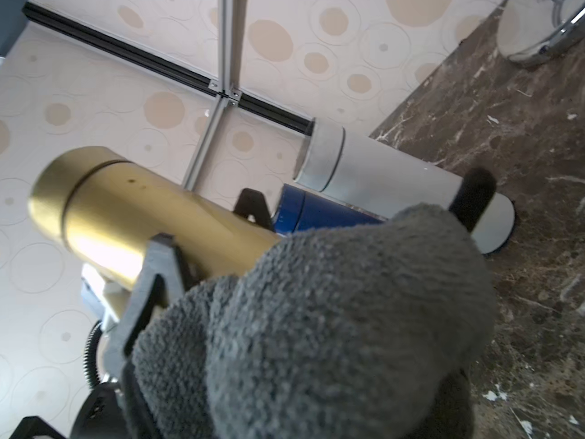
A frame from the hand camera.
[request] Checking: how far is the surface at 280,150 from my camera right now, in centimeters?
[reply] I'd estimate 88.7 centimetres.
[request] Checking: how far is the surface at 71,131 from my camera right now, in centimeters?
[reply] I'd estimate 75.6 centimetres.
[request] Checking: how far is the surface at 45,261 from my camera right now, in centimeters?
[reply] I'd estimate 69.4 centimetres.
[request] Checking: how far is the surface at 260,51 from my camera right now, in centimeters?
[reply] I'd estimate 70.9 centimetres.
